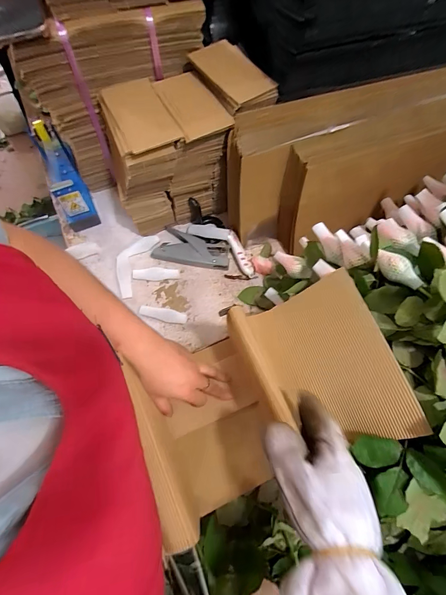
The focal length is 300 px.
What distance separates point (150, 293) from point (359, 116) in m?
0.47

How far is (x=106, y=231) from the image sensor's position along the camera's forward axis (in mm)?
643

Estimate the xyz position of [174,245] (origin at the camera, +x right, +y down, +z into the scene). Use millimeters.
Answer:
(-98, -105, 614)

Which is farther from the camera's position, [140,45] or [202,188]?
[202,188]

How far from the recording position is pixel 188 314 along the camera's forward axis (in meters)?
0.58

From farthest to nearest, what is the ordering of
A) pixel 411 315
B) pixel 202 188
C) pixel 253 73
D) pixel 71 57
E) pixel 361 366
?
pixel 202 188 > pixel 253 73 > pixel 71 57 > pixel 361 366 > pixel 411 315

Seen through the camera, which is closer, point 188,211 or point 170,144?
point 170,144

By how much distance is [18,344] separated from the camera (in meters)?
0.18

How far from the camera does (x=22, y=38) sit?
40.0cm

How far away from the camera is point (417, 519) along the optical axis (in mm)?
341

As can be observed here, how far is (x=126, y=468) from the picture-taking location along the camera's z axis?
0.674 ft

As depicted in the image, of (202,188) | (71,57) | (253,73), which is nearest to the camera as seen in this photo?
(71,57)

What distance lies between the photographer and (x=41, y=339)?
198mm

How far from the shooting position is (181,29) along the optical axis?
1.516 ft

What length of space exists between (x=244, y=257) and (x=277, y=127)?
23.4cm

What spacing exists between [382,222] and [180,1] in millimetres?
434

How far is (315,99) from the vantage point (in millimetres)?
463

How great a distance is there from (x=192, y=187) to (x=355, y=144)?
28.1 centimetres

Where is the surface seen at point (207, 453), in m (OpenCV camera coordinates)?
(-0.022, 0.227, 0.443)

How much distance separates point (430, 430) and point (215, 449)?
0.902 feet

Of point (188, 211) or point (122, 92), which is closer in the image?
point (122, 92)

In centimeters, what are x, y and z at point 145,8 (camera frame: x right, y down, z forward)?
(-11.0, -41.0, 43.0)

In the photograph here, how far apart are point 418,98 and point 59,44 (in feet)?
1.84
